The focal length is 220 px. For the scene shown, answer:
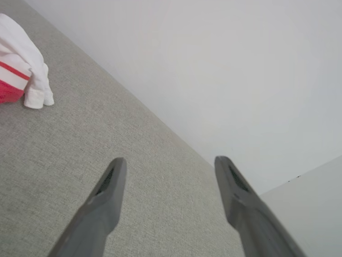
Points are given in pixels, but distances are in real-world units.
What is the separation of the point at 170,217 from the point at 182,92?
14.47 inches

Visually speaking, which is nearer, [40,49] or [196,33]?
[40,49]

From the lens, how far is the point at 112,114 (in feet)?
1.037

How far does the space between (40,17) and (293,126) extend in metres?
0.646

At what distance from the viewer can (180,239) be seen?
0.261 meters

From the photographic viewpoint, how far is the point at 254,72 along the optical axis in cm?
54.3

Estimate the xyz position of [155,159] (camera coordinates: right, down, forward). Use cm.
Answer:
(-2.3, 4.4, 32.4)

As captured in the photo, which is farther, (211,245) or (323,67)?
(323,67)

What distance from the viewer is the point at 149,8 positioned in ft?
1.533

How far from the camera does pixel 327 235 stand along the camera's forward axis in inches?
37.77

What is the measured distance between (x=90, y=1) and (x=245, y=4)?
1.055 feet

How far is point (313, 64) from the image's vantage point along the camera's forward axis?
529 mm

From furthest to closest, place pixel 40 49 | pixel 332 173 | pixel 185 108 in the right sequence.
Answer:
1. pixel 332 173
2. pixel 185 108
3. pixel 40 49

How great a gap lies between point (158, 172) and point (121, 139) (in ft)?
0.222

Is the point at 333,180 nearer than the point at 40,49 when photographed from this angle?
No

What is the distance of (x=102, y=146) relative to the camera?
262 millimetres

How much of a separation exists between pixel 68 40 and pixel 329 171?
2.820 ft

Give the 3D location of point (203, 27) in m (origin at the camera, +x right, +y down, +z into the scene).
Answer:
(0.070, -0.220, 0.486)

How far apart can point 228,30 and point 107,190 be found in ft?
1.622

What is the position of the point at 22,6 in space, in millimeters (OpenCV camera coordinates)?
(-228, -187, 334)

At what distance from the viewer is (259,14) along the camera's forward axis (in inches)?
18.52

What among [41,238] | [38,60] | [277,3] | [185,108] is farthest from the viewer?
[185,108]

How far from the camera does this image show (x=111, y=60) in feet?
1.736
